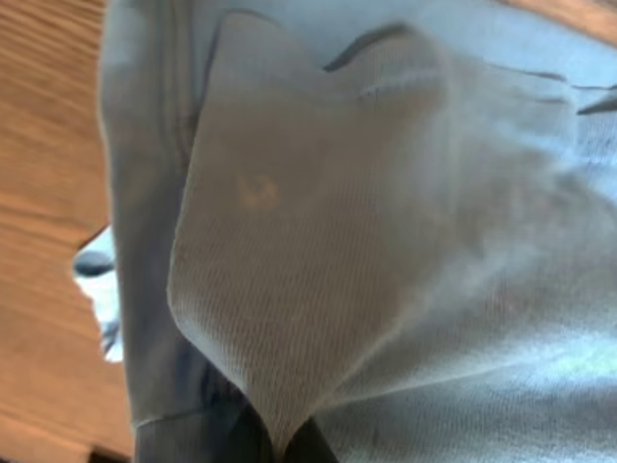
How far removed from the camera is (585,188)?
0.193 meters

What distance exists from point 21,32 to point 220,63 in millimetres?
85

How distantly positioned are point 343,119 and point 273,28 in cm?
4.0

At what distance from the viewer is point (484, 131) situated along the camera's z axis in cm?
18.4

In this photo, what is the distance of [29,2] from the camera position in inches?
7.42

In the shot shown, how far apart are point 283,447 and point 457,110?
13.5cm

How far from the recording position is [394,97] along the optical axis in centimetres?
17.6

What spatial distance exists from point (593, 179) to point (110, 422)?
0.311 meters

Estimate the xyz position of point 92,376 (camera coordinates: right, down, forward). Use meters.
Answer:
(-0.133, 0.090, 0.311)

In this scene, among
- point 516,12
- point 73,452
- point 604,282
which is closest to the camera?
point 516,12

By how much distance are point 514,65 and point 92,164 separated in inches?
6.75

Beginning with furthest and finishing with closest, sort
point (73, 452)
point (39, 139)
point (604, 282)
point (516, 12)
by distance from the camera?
1. point (73, 452)
2. point (39, 139)
3. point (604, 282)
4. point (516, 12)

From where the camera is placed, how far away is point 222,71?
0.174 meters

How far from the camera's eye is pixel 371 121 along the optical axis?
174 millimetres

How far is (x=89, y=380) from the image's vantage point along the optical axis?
31.4cm

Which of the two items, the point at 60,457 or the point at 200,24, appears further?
the point at 60,457

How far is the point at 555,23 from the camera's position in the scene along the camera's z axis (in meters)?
0.171

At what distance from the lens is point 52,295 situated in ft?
0.903

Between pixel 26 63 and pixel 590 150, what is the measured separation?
0.702 feet

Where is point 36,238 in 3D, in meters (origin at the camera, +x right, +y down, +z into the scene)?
(-0.137, 0.004, 0.254)

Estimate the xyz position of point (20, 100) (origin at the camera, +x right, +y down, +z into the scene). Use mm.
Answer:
(-120, -55, 212)

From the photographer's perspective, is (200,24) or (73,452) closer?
(200,24)

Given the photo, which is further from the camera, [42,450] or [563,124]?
[42,450]
